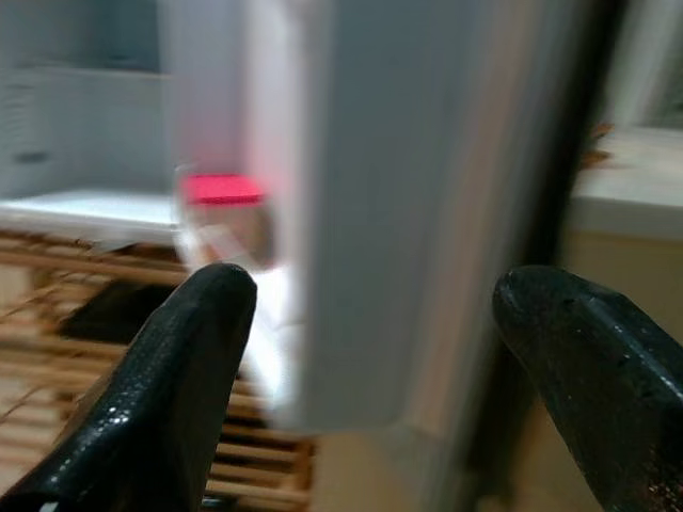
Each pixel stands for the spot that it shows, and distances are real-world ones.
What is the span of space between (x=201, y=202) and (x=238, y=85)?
0.123 metres

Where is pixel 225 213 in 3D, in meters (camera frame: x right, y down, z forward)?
(-0.090, -0.029, 0.334)

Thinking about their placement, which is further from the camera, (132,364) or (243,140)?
(243,140)

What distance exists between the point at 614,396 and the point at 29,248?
66.4 centimetres

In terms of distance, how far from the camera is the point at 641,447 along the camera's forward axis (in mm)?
61

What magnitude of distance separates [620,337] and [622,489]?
2.3cm

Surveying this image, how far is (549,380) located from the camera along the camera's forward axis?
82mm

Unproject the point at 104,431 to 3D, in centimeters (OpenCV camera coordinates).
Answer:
(-3.0, 2.3, 5.4)

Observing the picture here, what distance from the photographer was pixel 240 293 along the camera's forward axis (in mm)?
94

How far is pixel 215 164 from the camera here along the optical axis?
405mm

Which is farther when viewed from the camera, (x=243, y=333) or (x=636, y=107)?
(x=636, y=107)

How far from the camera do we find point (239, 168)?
0.412m

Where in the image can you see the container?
(222,193)

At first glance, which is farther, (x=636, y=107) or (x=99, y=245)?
(x=636, y=107)

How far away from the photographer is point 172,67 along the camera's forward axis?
1.227 ft

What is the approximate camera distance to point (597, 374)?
0.069m

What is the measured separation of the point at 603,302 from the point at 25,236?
2.246ft

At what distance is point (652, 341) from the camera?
6.5 centimetres
